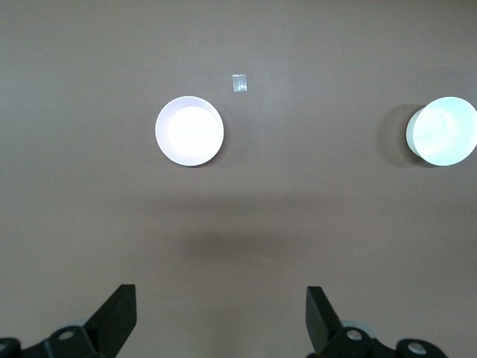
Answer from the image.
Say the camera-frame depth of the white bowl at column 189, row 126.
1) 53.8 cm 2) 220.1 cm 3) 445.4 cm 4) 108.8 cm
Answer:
1
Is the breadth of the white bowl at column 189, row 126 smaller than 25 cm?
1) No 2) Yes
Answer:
2
